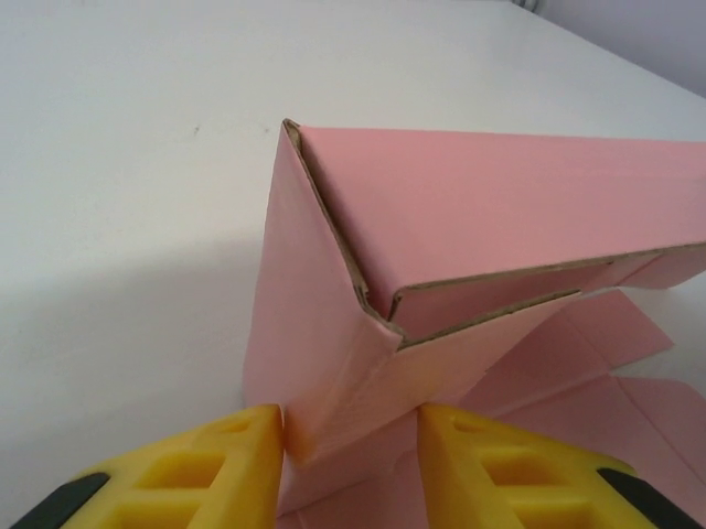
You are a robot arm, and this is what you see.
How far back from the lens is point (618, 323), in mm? That's 207 mm.
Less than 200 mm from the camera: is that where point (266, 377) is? yes
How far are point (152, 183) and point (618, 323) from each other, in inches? Roughly 9.4 in in a straight line.
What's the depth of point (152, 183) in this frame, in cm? Point (152, 183) sits about 21.6 cm away.
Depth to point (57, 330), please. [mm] I'd say 151 mm.
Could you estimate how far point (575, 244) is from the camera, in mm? Its depth is about 72 mm.
